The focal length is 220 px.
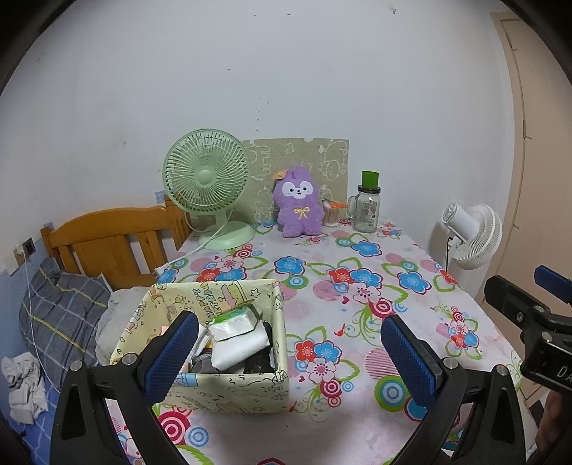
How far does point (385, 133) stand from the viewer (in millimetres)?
647

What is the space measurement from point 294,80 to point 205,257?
605 millimetres

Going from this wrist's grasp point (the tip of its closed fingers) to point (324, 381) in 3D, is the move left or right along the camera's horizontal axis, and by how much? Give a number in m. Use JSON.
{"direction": "right", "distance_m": 0.048}

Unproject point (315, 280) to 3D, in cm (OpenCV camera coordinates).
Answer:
(5.7, 6.4, 45.5)

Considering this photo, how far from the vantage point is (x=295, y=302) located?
39.8 centimetres

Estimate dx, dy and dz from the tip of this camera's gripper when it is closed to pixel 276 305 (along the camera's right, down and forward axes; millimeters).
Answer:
(-13, 30, 122)

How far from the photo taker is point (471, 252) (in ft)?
2.081

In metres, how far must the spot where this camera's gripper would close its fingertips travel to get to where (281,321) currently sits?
0.111

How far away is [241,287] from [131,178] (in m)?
0.679

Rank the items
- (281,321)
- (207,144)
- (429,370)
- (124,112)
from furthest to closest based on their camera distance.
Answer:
(124,112)
(207,144)
(281,321)
(429,370)

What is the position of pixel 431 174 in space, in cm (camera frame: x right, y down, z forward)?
(58.7, -31.0, 72.4)

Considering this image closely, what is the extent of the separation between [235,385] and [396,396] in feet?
0.681

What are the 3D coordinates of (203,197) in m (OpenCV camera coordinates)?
(-0.200, -0.125, 0.483)

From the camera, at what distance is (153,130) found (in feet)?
1.839

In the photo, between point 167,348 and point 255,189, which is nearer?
point 167,348

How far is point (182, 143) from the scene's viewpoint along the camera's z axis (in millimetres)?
417

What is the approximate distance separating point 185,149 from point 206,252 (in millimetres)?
282

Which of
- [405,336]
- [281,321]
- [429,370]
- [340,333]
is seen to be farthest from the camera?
[340,333]

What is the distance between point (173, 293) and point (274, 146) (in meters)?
0.548

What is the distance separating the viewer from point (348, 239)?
0.625 meters

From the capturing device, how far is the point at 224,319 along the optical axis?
23.9cm

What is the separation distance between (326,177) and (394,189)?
0.274 m

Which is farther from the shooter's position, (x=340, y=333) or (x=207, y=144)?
(x=207, y=144)

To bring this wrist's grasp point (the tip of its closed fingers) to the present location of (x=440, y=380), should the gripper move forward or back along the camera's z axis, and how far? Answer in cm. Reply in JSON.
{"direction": "back", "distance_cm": 7.5}

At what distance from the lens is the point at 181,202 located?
0.490m

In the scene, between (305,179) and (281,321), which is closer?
(281,321)

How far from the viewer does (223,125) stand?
0.597 metres
